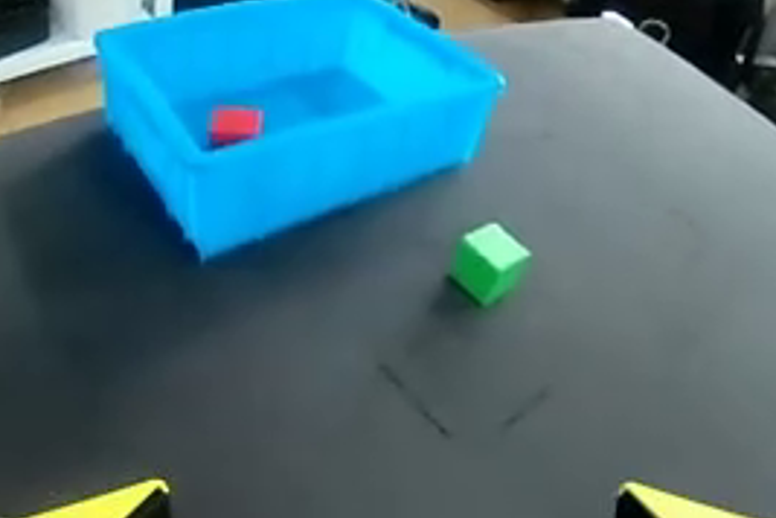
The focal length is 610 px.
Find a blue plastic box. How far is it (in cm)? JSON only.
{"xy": [399, 132], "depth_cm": 36.2}
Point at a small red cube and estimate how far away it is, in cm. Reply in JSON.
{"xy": [236, 123], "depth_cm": 36.1}
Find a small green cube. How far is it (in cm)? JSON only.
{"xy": [489, 263], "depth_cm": 32.8}
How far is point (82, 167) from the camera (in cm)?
36.2
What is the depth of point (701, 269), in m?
0.416
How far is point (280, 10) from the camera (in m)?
0.426
